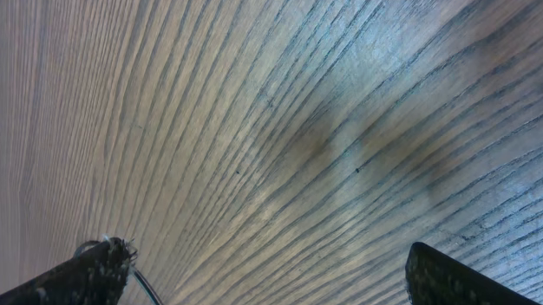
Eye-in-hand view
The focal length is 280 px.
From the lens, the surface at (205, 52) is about 15 cm away.
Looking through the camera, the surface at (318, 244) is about 16 cm away.
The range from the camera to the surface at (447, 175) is 12 cm.
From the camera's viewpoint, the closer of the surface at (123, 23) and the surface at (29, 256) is the surface at (123, 23).
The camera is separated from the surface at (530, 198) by 11 cm.
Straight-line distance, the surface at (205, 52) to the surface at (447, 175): 13 cm.
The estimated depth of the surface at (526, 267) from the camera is 11 cm.
